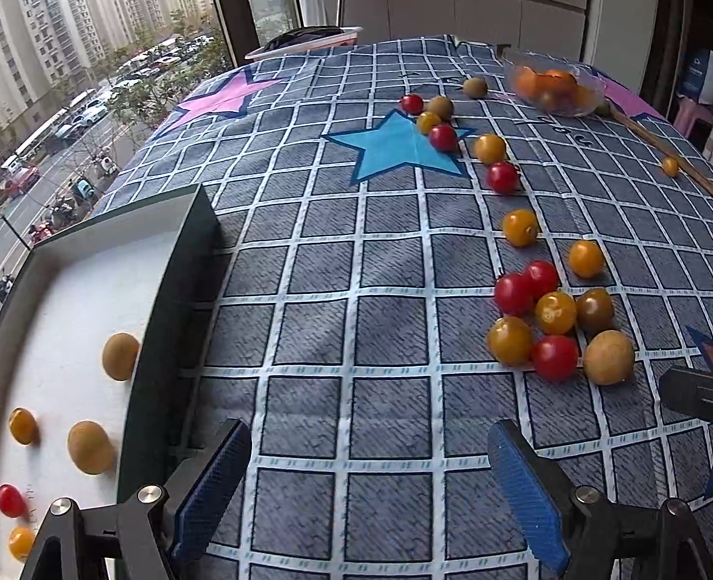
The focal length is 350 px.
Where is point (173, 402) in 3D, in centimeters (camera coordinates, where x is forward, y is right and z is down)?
(15.2, -9.4, 5.5)

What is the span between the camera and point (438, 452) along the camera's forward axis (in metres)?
0.126

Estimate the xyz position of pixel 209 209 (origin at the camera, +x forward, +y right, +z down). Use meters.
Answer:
(0.219, -0.101, -0.057)

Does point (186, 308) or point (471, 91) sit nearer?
point (186, 308)

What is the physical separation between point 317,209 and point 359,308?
8.8cm

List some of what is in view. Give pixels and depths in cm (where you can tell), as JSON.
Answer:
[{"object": "dark-walled white tray", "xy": [85, 305], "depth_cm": 20.3}, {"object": "brown longan", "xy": [609, 357], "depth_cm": 11.9}, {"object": "long wooden stick", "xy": [696, 176]}]

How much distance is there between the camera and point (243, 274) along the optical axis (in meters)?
0.197

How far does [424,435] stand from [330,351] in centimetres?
5.8

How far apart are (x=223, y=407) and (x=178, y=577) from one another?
0.108 m

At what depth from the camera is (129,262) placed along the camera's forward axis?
8.80 inches

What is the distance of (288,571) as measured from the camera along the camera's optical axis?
10.1 cm

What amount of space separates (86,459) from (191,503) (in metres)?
0.106

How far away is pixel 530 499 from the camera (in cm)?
6.9

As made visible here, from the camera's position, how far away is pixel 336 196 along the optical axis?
23.2 cm

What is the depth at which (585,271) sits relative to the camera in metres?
0.162

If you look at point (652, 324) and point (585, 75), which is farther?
point (585, 75)

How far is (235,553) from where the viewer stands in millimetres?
106

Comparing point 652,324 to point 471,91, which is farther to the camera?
point 471,91
